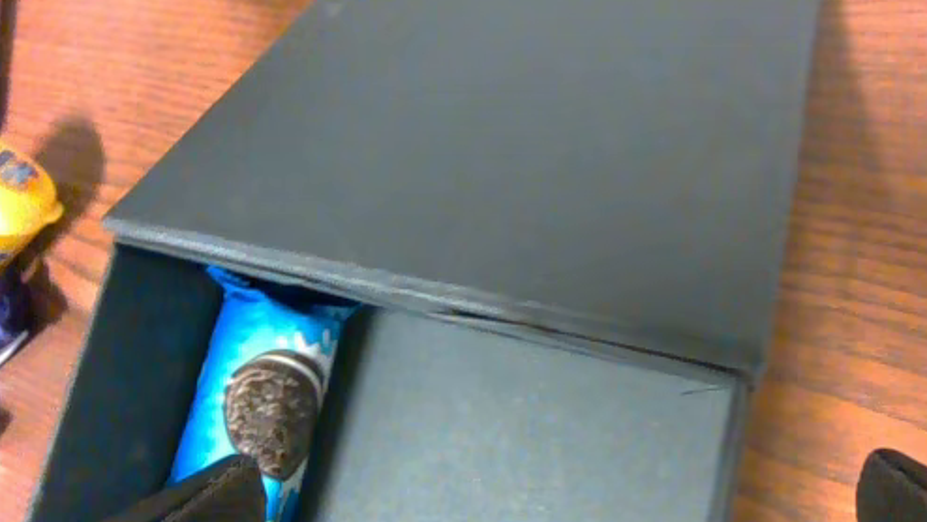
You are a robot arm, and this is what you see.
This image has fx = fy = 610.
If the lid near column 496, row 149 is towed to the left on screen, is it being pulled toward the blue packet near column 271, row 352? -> yes
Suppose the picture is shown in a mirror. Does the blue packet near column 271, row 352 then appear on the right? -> yes
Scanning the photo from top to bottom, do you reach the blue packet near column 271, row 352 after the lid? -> yes
